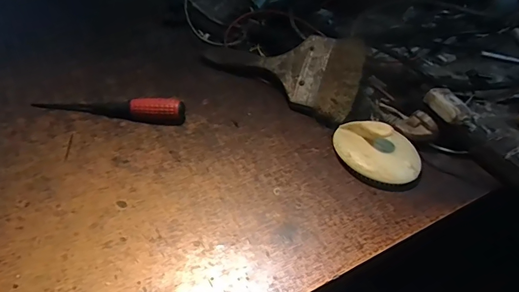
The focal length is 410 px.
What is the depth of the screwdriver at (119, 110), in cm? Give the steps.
Edges: (32, 105), (184, 105)
Actual size parallel to the image plane ≈ 16.9 cm
Apparent size = 184 - 32 = 152 px
Depth = focal length · actual size / apparent size = 410 · 16.9 / 152 = 45.6 cm
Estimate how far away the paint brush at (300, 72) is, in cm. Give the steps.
Edges: (207, 49), (346, 117)
Actual size parallel to the image plane ≈ 19.0 cm
Apparent size = √((346 - 207)² + (117 - 49)²) = 155 px
Depth = focal length · actual size / apparent size = 410 · 19.0 / 155 = 50.3 cm
